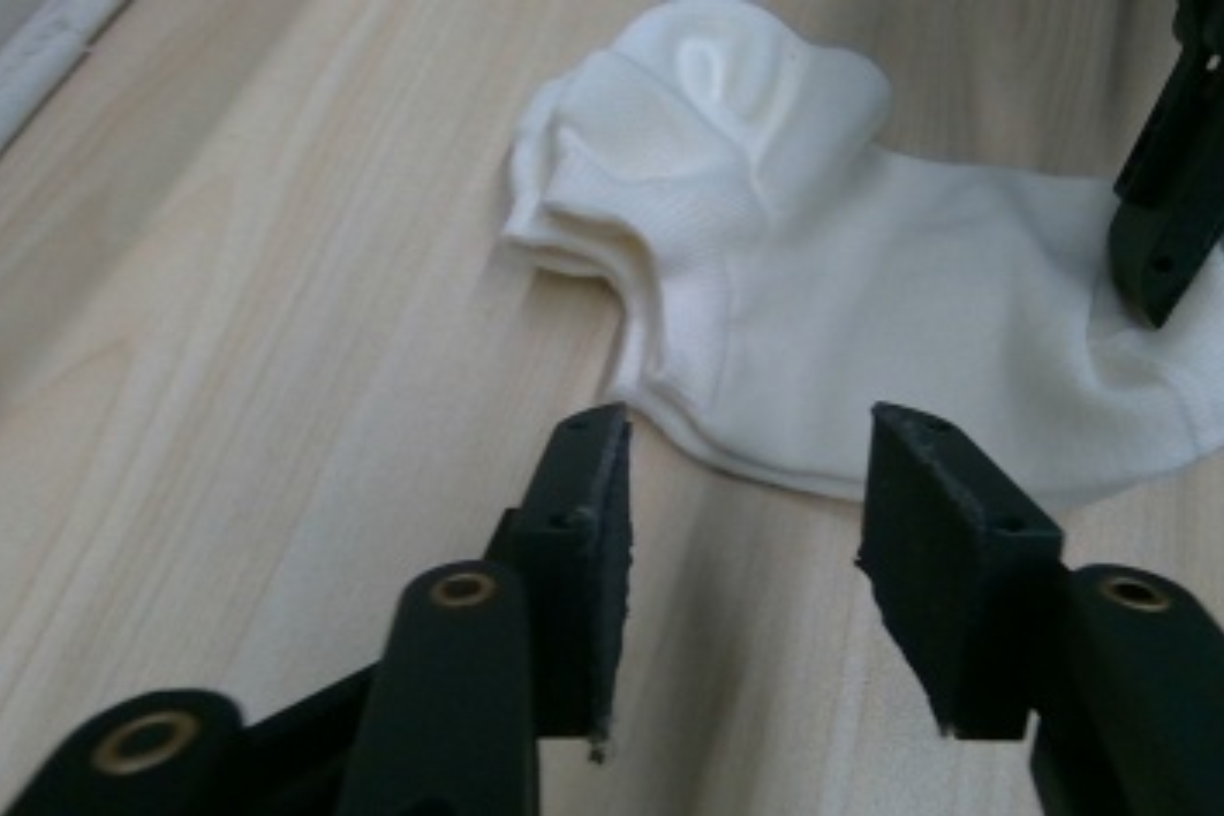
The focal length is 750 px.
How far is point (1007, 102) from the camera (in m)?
0.191
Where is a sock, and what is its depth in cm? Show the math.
Location: (852, 326)
Opposite edges: (516, 129), (1194, 459)
Size in the image = sqrt((1194 - 516)^2 + (459 - 129)^2) = 754 px
Physical size: about 14.8 cm
Distance = focal length * physical size / size in the image = 750 * 14.8 / 754 = 14.7 cm
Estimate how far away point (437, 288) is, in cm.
15.9
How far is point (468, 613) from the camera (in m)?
0.066
